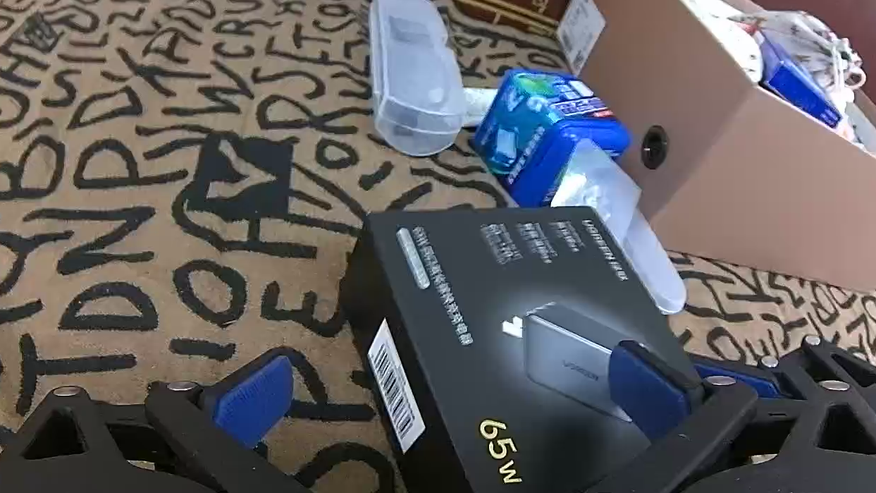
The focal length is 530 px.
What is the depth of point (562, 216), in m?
0.18
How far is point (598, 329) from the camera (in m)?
0.15
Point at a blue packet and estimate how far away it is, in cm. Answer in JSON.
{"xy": [537, 118], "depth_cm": 24.6}
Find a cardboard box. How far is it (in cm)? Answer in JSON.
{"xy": [756, 185], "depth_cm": 25.9}
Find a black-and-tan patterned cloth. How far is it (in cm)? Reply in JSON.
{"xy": [126, 168], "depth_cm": 19.3}
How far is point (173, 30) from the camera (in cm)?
26.8
